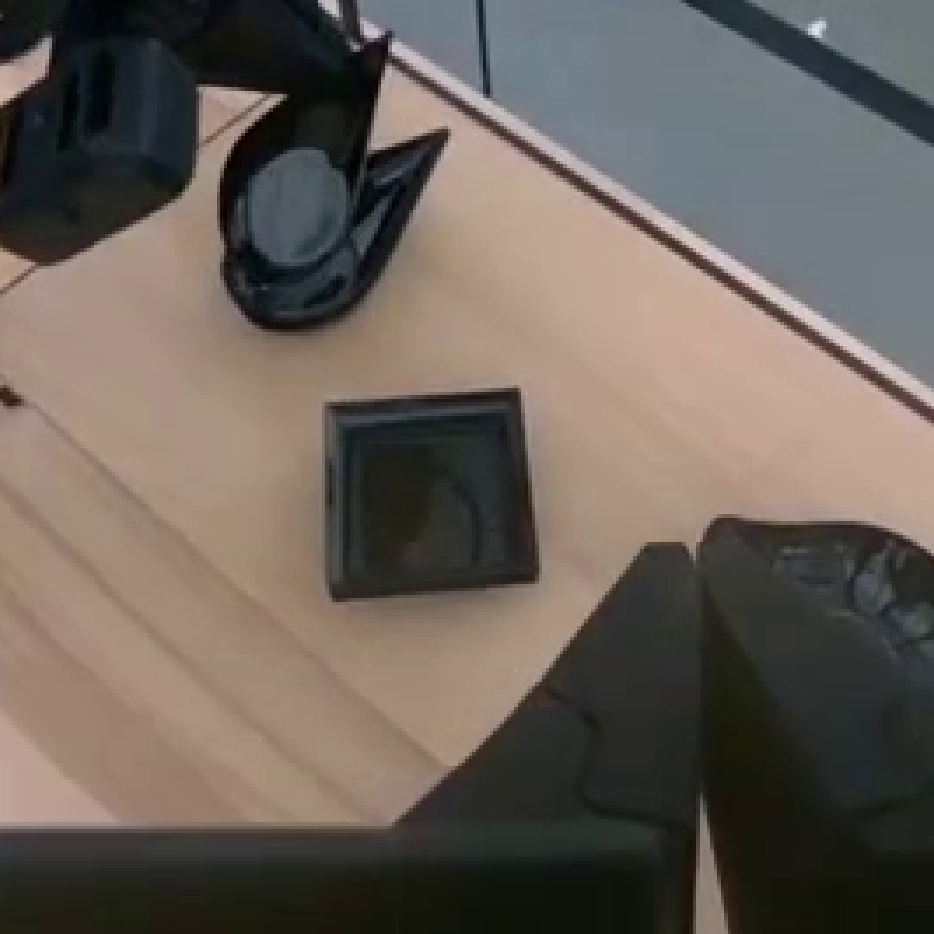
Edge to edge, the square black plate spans 2.4 inches.
